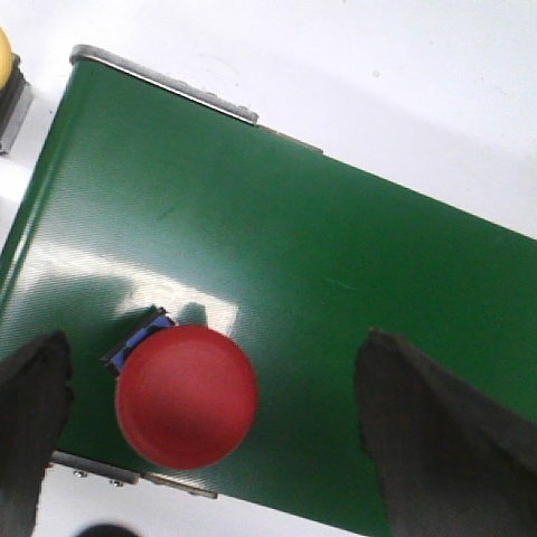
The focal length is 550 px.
How wide should I open the fingers to get around the big glossy red button cap located at (186, 394)?
Answer:
4.3 cm
How far away does the big glossy red button cap located at (186, 394) sit from the point where this was shot?
Answer:
16.3 cm
